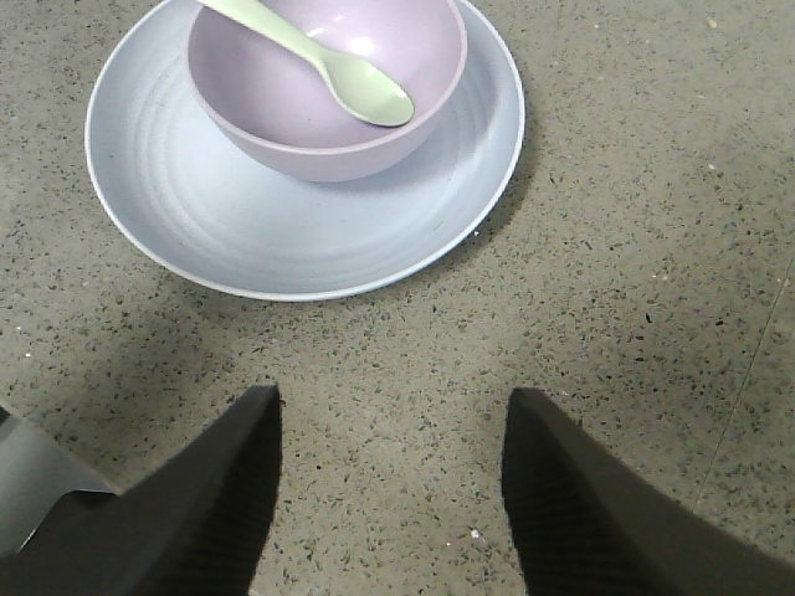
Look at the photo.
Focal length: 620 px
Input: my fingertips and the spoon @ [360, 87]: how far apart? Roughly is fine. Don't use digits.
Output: twenty-six centimetres
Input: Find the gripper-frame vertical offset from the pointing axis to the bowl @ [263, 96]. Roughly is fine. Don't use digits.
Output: up by four centimetres
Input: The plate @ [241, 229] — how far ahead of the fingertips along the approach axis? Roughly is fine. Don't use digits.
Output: nineteen centimetres
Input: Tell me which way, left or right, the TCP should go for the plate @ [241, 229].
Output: left
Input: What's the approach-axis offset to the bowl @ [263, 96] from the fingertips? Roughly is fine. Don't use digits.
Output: twenty-four centimetres
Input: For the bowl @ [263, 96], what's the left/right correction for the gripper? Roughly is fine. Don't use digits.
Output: left by seven centimetres
